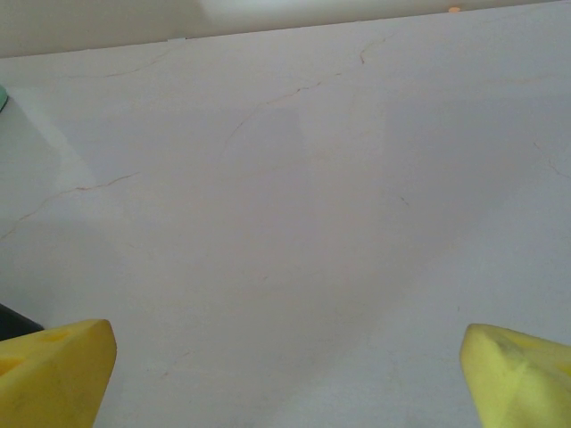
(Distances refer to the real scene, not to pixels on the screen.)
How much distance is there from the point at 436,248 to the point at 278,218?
3.50 inches

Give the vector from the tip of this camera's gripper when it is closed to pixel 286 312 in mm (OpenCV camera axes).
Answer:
(0, 15, 79)

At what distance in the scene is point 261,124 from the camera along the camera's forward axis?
0.897 ft

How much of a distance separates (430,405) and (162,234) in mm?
168

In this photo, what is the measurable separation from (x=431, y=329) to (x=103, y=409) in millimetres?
153

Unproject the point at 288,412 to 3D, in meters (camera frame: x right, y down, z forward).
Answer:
(0.002, 0.083, 0.145)

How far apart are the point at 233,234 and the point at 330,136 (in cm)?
10.2

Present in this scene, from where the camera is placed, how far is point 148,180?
0.828 feet

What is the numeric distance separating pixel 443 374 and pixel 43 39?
57.3 cm

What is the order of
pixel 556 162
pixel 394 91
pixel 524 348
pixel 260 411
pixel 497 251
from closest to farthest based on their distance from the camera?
1. pixel 524 348
2. pixel 260 411
3. pixel 497 251
4. pixel 556 162
5. pixel 394 91

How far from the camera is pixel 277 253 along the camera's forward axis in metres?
0.195

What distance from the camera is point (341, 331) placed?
6.43 inches

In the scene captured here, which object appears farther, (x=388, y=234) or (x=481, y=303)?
(x=388, y=234)

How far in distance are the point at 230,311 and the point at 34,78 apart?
15.60 inches

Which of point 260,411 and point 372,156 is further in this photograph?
point 372,156

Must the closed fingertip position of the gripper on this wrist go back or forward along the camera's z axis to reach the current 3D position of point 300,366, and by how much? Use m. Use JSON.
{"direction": "forward", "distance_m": 0.063}

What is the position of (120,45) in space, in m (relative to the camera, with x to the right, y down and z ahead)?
(-0.210, -0.216, 0.447)

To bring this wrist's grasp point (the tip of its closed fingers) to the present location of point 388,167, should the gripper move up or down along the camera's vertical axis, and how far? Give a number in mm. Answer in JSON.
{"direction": "up", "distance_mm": 64}

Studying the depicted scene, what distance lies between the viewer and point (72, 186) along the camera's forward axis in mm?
262

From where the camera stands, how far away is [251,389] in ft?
0.503

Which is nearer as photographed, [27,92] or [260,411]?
[260,411]

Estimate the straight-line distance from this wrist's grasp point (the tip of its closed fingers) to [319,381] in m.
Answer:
0.071

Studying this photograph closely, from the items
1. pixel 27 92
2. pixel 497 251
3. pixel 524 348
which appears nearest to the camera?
pixel 524 348

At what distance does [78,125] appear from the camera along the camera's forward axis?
1.039ft

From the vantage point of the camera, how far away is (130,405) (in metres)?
0.157

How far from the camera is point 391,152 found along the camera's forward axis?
0.232 meters

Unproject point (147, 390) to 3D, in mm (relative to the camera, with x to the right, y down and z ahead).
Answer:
(-63, 81, 160)
